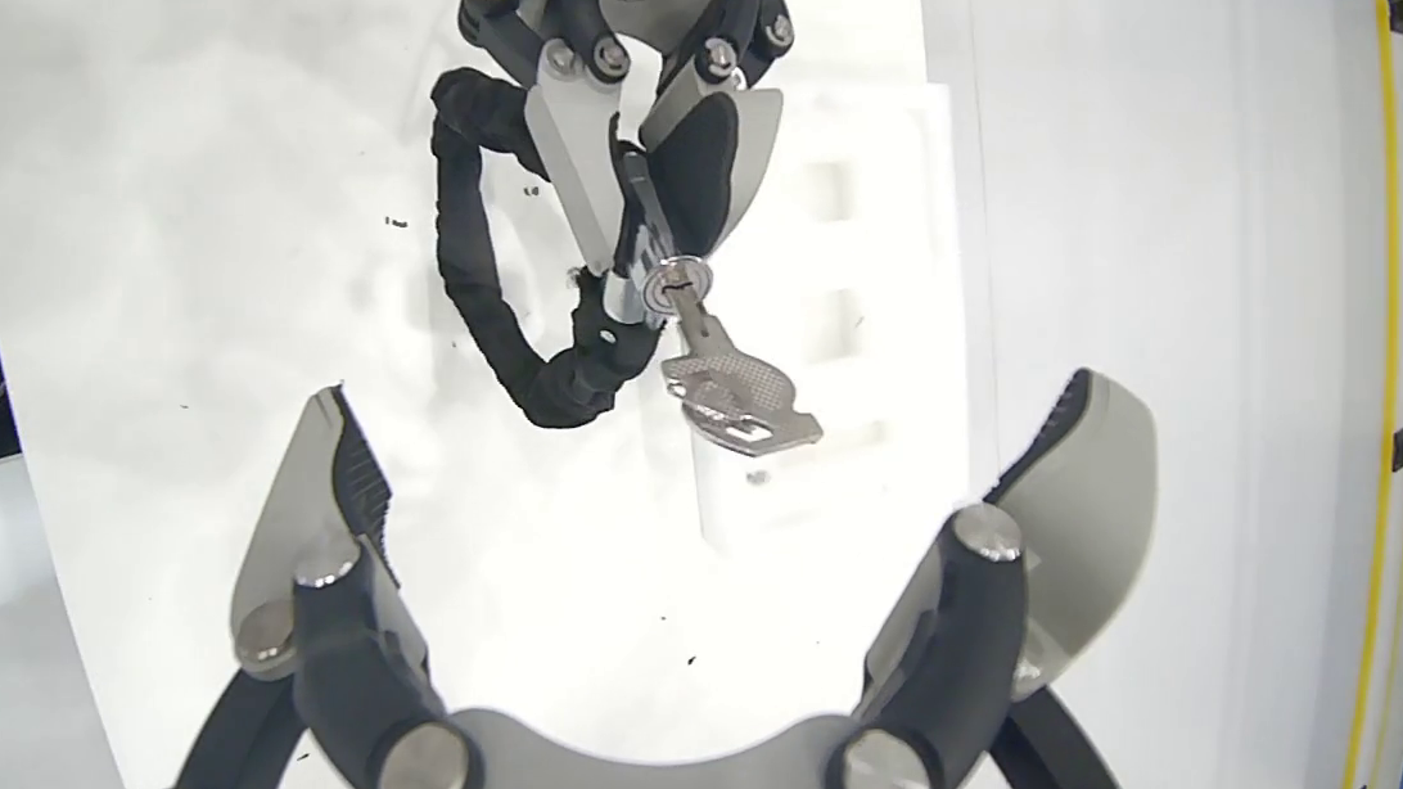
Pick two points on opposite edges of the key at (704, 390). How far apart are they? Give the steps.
Actual span: about 1.9 cm
Edges: (683, 412), (744, 352)
Apparent span = sqrt((744 - 683)^2 + (412 - 352)^2) = 86 px
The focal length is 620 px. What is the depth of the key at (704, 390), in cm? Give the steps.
Distance = focal length * actual span / apparent span = 620 * 1.9 / 86 = 13.7 cm
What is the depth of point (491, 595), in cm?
39.6
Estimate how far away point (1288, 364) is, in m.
1.69
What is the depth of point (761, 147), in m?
0.15
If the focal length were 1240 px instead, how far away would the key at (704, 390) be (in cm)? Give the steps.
Distance = focal length * actual span / apparent span = 1240 * 1.9 / 86 = 27.4 cm
